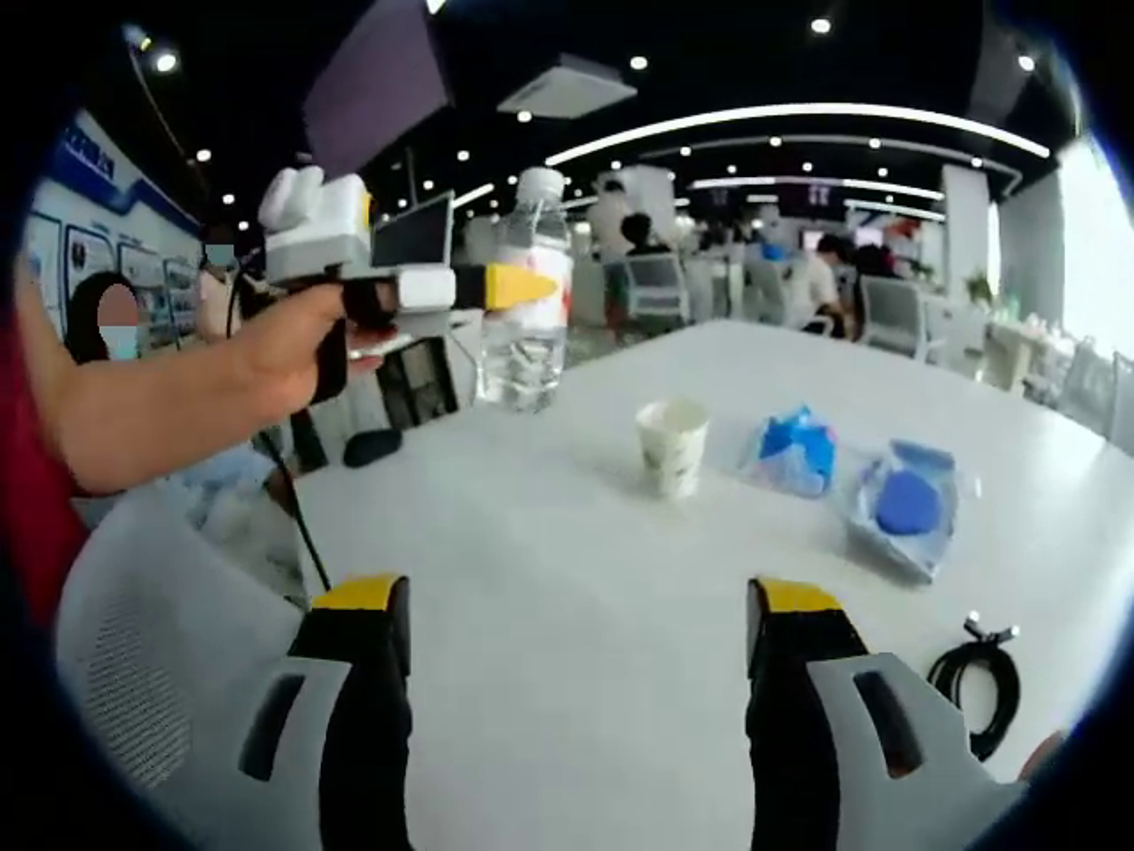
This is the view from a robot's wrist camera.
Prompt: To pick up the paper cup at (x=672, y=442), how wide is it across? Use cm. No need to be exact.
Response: 6 centimeters

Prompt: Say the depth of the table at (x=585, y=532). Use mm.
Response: 331 millimeters

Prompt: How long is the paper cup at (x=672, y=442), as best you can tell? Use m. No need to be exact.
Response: 0.10 meters

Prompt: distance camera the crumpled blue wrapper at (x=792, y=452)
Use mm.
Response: 330 millimeters

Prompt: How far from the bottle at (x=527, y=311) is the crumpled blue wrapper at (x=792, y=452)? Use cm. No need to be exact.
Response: 29 centimeters

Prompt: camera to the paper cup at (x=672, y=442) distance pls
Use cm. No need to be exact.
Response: 33 centimeters

